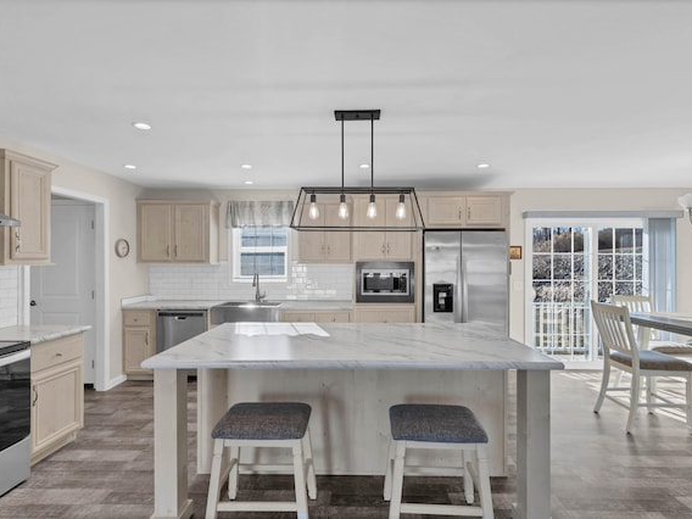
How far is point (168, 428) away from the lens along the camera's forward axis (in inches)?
84.8

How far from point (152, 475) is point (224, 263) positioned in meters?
3.23

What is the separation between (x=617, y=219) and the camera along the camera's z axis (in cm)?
554

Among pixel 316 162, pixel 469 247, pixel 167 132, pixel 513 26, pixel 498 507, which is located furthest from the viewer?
pixel 469 247

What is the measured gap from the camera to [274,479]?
269 cm

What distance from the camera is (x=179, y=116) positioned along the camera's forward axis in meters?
2.89

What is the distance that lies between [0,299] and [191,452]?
5.99 ft

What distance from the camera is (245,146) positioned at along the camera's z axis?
364cm

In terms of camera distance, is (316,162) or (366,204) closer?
(316,162)

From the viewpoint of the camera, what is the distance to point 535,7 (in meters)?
1.66

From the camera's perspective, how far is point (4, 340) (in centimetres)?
270

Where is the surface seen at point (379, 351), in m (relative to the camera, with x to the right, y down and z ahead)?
(0.17, 0.46, 2.19)

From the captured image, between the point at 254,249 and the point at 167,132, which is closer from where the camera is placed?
the point at 167,132

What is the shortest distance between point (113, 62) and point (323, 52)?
1.01 meters

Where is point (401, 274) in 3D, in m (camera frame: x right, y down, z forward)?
(0.65, 0.18, 5.23)

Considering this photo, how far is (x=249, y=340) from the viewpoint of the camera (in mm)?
2482

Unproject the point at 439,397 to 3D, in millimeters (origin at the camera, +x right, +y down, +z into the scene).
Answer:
(559, 829, 2657)

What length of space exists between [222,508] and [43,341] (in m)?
1.77

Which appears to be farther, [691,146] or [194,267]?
[194,267]

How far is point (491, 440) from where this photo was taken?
2.67 m

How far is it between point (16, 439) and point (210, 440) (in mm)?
1107

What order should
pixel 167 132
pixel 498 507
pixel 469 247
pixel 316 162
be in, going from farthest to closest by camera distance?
pixel 469 247
pixel 316 162
pixel 167 132
pixel 498 507

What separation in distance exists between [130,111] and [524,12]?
2.32m
